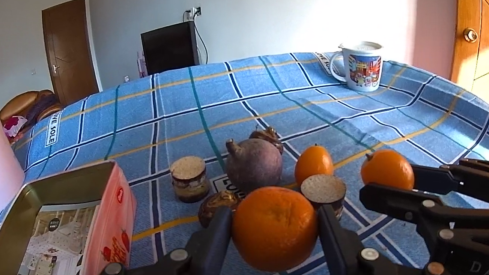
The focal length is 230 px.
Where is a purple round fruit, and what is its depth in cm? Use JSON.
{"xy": [255, 164], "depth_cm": 18.0}
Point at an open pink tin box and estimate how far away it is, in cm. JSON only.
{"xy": [119, 196], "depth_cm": 15.5}
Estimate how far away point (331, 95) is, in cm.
41.1
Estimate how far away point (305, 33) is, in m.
1.164
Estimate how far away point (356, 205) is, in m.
0.184
